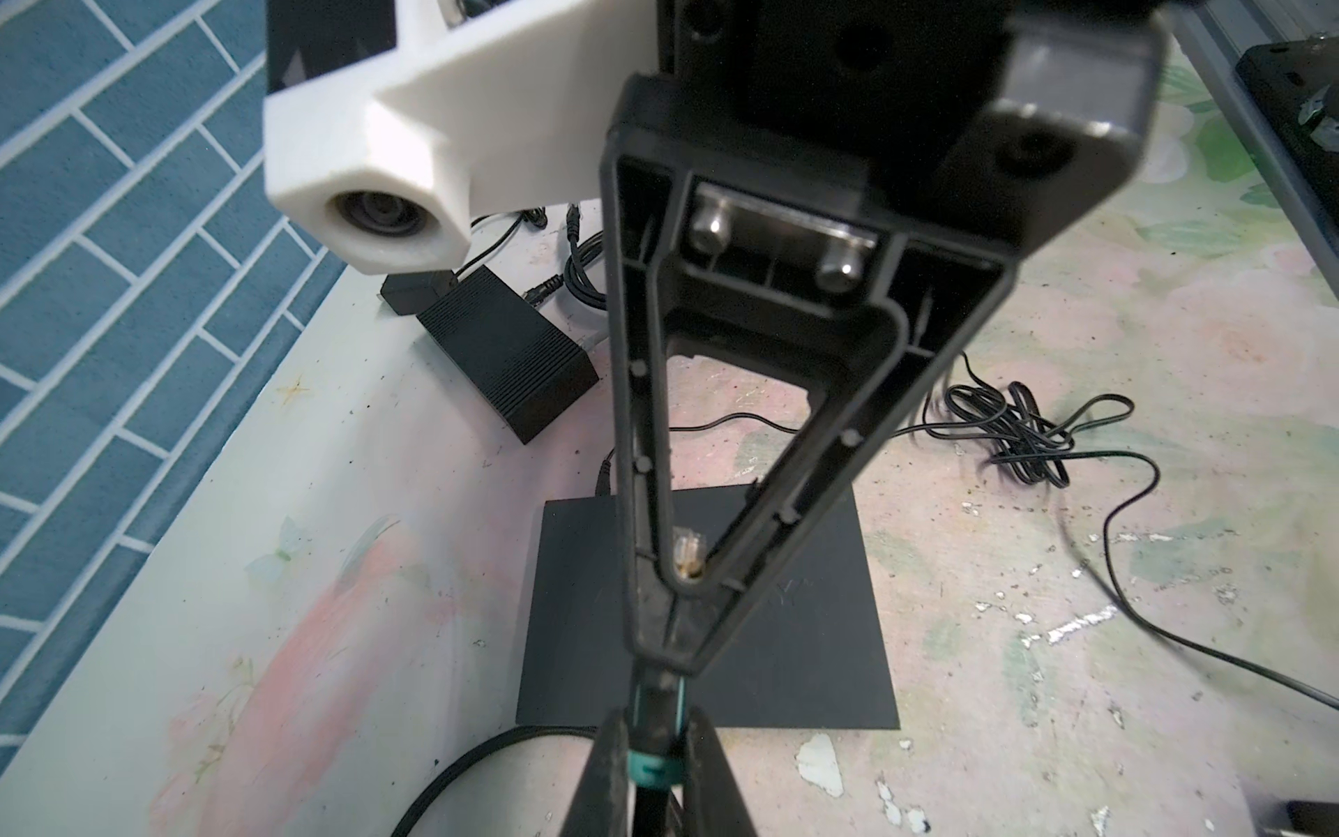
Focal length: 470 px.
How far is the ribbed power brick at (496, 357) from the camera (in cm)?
31.3
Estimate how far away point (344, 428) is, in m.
0.359
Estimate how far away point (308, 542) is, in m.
0.314
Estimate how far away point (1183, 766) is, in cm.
17.6
